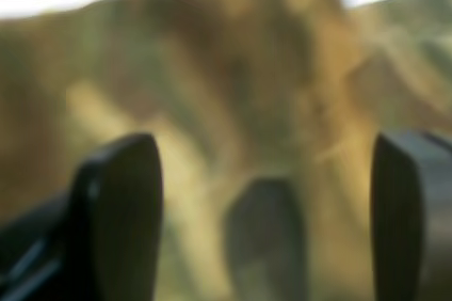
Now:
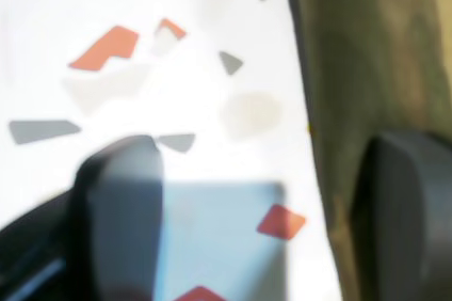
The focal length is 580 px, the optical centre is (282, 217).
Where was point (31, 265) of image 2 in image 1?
on the gripper
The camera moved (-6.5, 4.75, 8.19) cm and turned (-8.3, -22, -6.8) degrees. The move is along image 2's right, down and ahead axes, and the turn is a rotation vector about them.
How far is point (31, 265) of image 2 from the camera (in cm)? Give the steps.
In image 1: it moves with the camera, so can't triangulate
Depth by eye ≈ 7.8 cm
